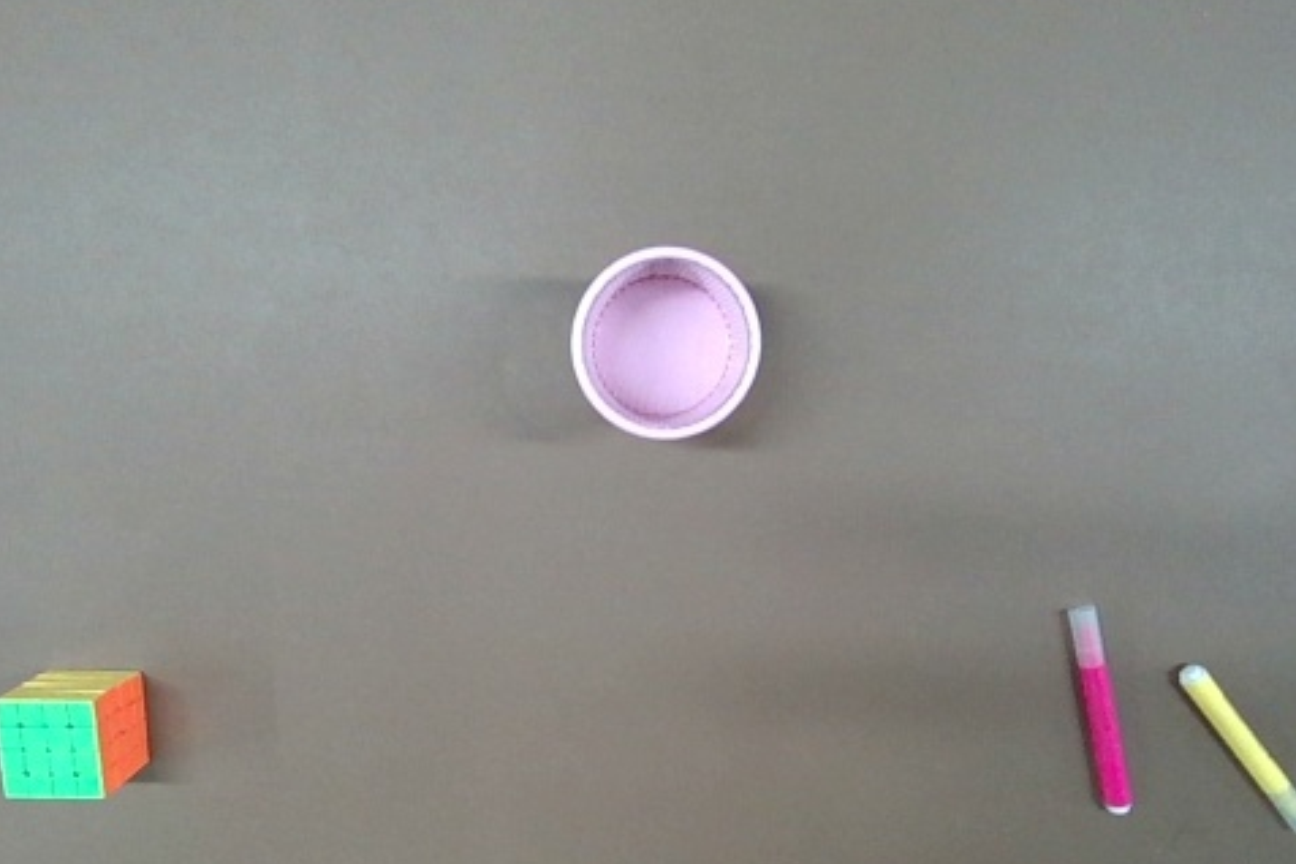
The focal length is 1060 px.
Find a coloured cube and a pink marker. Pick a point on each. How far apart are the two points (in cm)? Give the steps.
Coloured cube: pixel (69, 729), depth ~ 59.4 cm
Pink marker: pixel (1082, 620), depth ~ 62.0 cm
Gap in the image plane ~ 58.9 cm
Depth gap = 62.0 - 59.4 = 2.6 cm
Distance = sqrt(gap in the image plane**2 + depth gap**2) = sqrt(58.9**2 + 2.6**2) = 59.0 cm
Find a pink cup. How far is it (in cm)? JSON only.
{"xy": [667, 327], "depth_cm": 58.8}
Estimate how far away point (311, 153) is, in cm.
58.2
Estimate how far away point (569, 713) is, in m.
0.65
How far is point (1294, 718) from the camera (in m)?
0.63
